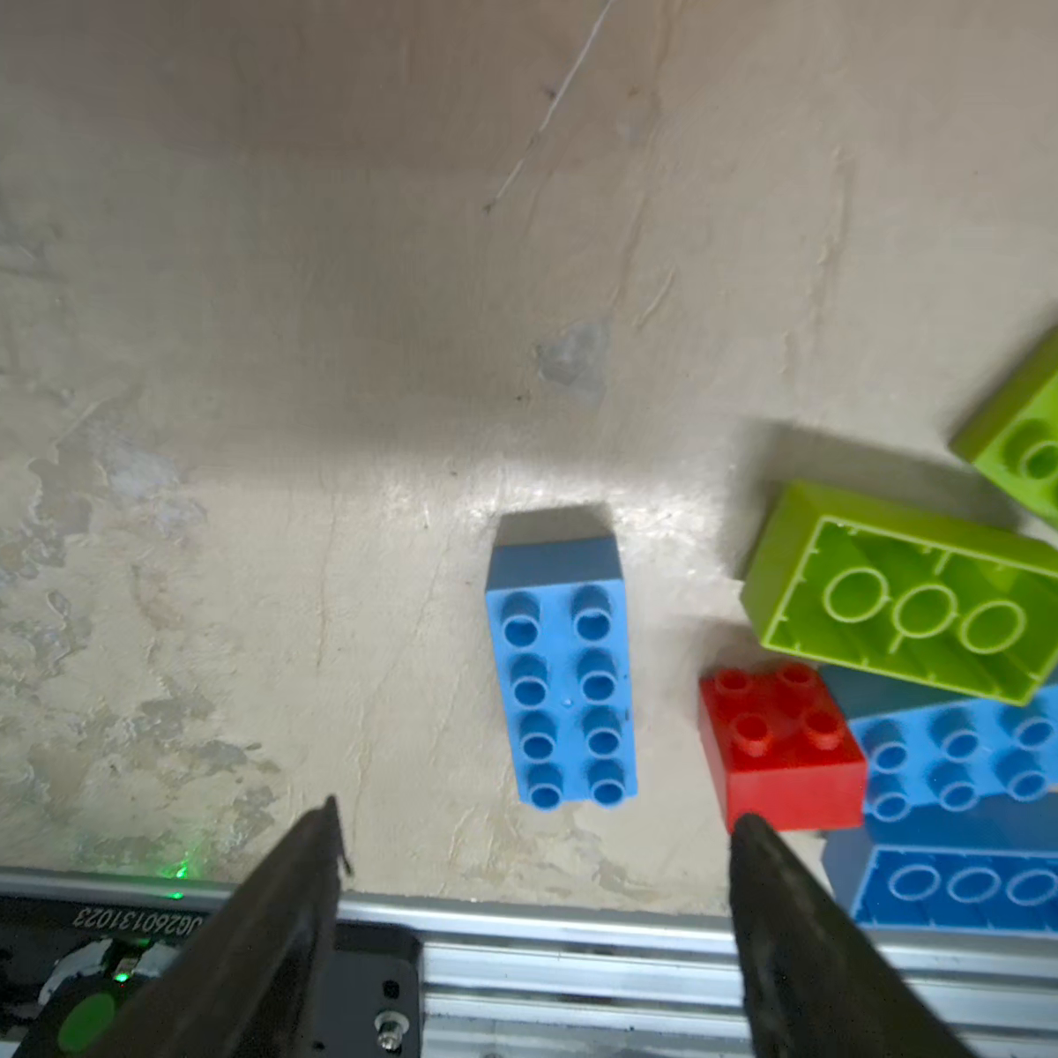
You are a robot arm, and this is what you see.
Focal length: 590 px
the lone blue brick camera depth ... 14 cm
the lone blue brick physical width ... 3 cm
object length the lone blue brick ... 7 cm
